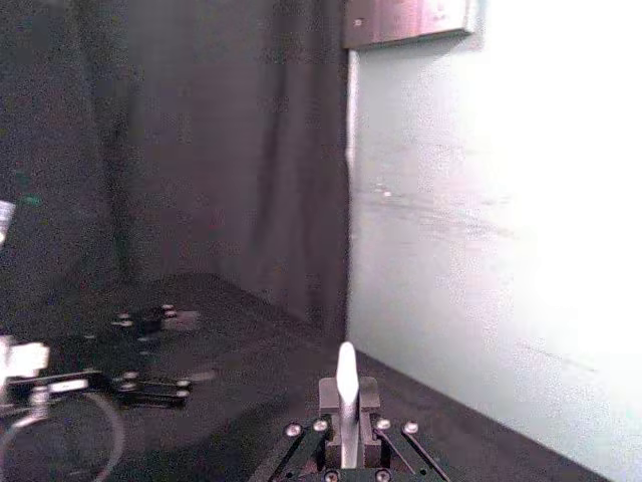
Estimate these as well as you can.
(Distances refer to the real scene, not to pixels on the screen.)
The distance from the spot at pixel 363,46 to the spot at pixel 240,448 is 0.75 m.
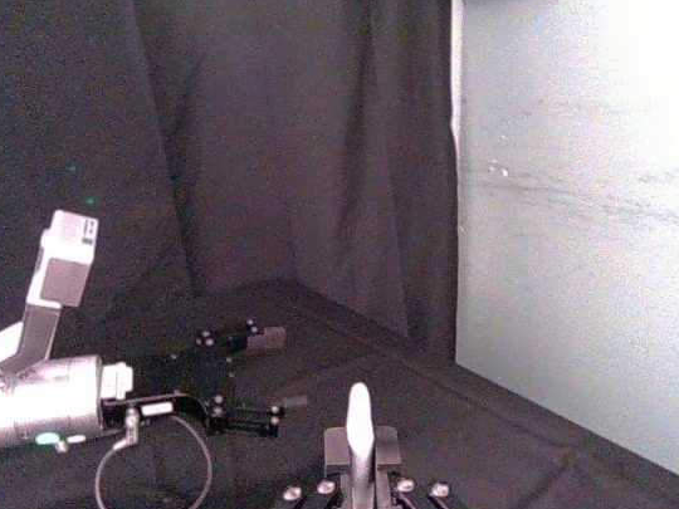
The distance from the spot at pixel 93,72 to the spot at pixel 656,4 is 0.75 m.
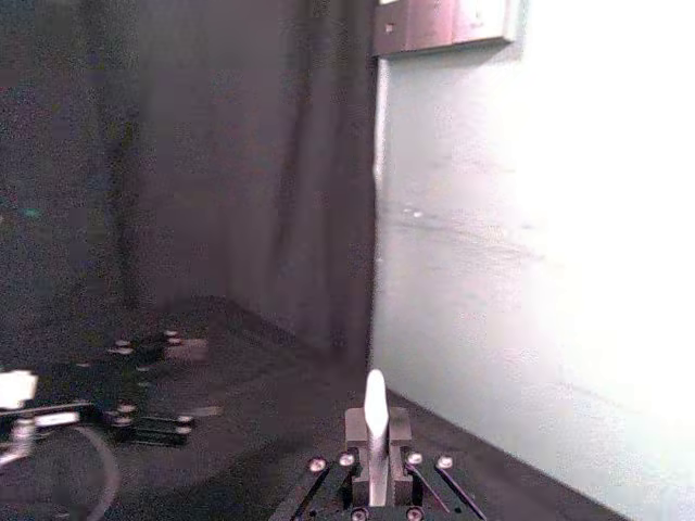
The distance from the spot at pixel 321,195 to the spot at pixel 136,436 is 0.63 m.
